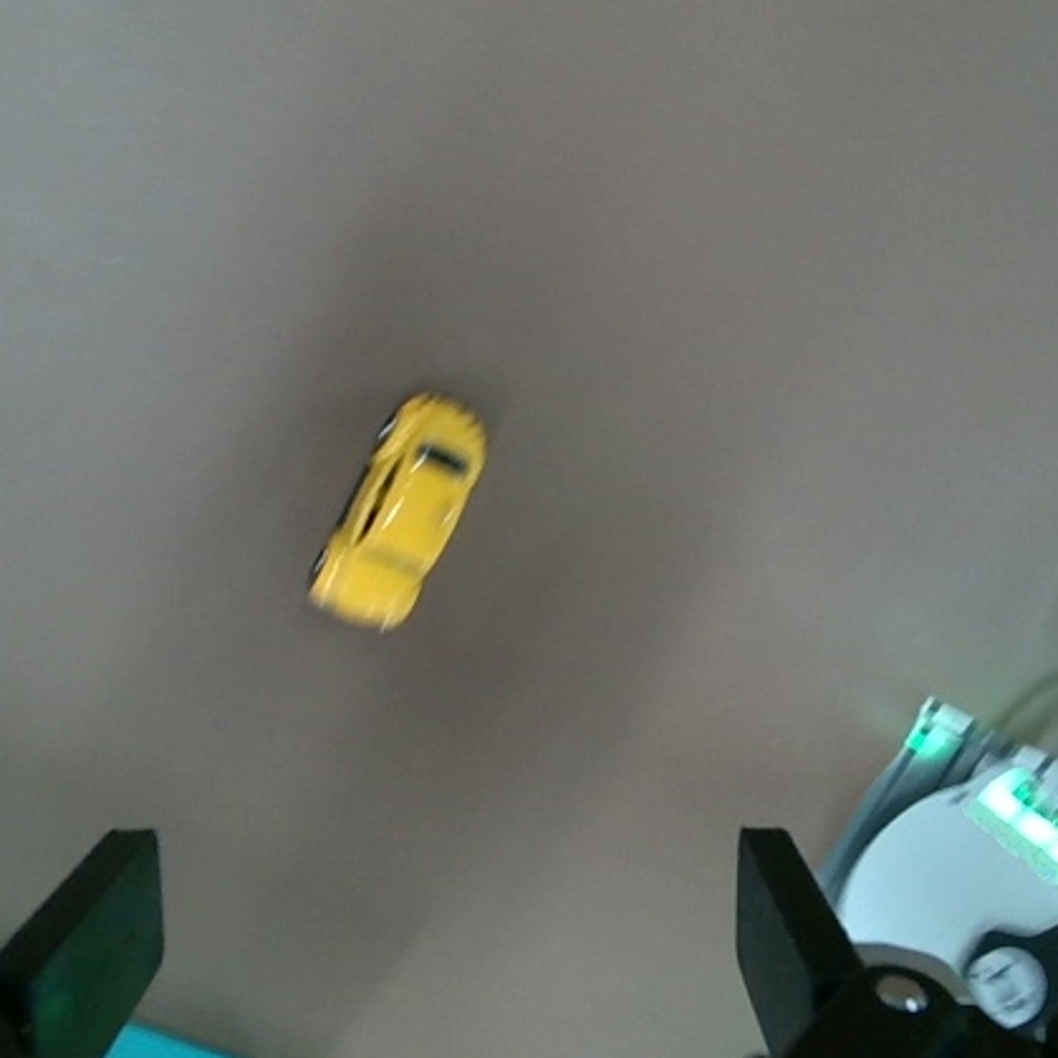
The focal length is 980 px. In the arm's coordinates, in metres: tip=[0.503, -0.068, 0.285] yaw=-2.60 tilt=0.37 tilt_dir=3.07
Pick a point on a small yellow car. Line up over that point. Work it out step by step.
Small yellow car: pixel (407, 503)
Going straight down, the gripper lands at: (287, 432)
Error right in the image ≈ 0.045 m
Error up in the image ≈ -0.026 m
Image right, in the arm's axes = (cos(yaw), sin(yaw)) = (cos(-2.60), sin(-2.60)) = (-0.857, -0.516)
Image up, in the arm's axes = (-sin(yaw), cos(yaw)) = (0.516, -0.857)
Move = error right * image right + error up * image up = 0.045 * (-0.857, -0.516) + (-0.026) * (0.516, -0.857) = (-0.052, -0.001) m
New position = tip + move = (0.503, -0.068) + (-0.052, -0.001) = (0.451, -0.069) m
Distance to move = sqrt((-0.052)^2 + (-0.001)^2) = 0.052 m
Lined up to begin with (within 0.02 m)? 0.052 >= 0.02, so no
